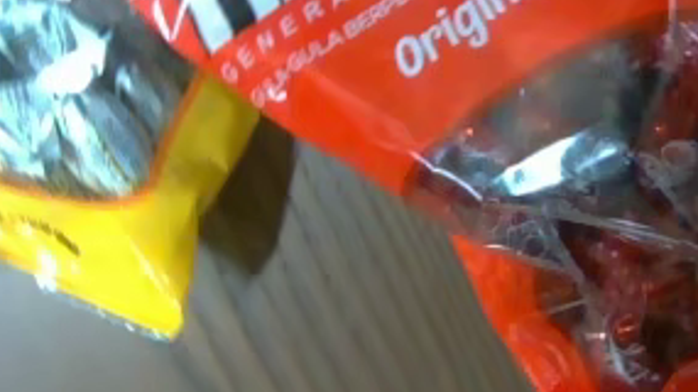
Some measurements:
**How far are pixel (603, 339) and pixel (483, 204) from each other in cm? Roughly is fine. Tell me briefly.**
Around 4 cm.

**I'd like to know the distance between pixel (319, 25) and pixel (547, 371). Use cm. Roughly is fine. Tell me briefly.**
Roughly 8 cm.

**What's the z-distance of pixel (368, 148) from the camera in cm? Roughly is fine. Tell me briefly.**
The depth is 14 cm.

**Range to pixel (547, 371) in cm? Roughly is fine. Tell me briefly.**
Looks like 16 cm.

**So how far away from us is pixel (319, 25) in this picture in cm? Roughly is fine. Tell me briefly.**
It's 13 cm away.

